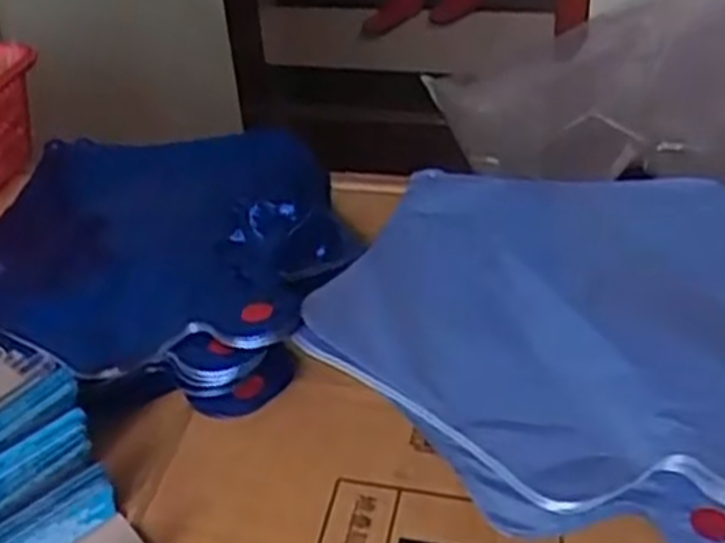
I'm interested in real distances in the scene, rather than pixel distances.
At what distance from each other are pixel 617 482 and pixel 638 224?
0.186 metres

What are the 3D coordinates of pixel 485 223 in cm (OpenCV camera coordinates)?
(6.9, -2.8, 54.6)

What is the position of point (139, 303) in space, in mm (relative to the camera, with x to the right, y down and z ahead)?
(-119, 17, 504)

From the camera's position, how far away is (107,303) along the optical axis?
1.679 ft

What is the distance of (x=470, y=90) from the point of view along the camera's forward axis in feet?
7.304

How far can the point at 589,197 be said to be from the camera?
54.9 cm

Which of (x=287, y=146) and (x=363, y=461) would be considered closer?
(x=363, y=461)

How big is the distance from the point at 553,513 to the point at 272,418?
4.98 inches

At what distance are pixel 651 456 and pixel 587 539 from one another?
4.5 centimetres

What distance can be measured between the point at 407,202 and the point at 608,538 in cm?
25.5

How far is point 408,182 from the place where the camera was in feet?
1.929

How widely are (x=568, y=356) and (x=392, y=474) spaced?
4.12 inches

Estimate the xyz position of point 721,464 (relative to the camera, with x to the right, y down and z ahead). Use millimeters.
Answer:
(138, 74, 383)

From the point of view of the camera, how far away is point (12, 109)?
618 mm

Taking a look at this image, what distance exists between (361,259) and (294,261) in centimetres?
3.7

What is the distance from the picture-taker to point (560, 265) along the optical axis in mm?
505

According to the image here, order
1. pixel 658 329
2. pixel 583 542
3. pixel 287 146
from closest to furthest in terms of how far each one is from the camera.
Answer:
pixel 583 542, pixel 658 329, pixel 287 146

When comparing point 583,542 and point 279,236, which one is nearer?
point 583,542

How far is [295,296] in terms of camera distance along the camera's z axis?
47.8 centimetres

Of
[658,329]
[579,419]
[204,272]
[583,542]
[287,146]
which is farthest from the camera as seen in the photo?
[287,146]

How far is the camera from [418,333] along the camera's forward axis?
0.460 meters

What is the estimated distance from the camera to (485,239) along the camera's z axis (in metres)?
0.532

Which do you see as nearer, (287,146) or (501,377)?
(501,377)
